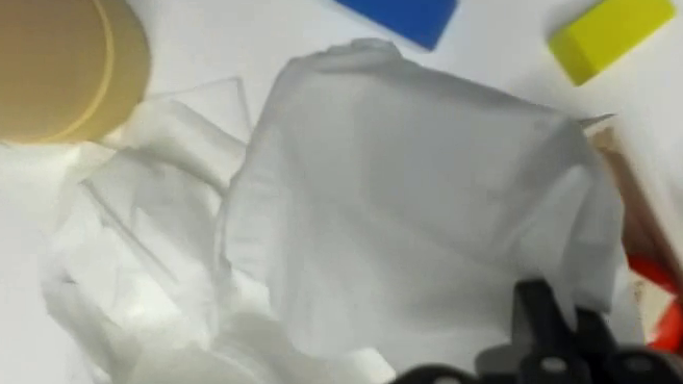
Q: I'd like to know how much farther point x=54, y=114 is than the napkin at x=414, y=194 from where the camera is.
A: 23 centimeters.
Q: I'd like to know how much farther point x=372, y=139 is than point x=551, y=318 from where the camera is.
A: 3 centimeters.
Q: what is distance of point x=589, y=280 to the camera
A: 15 centimeters.
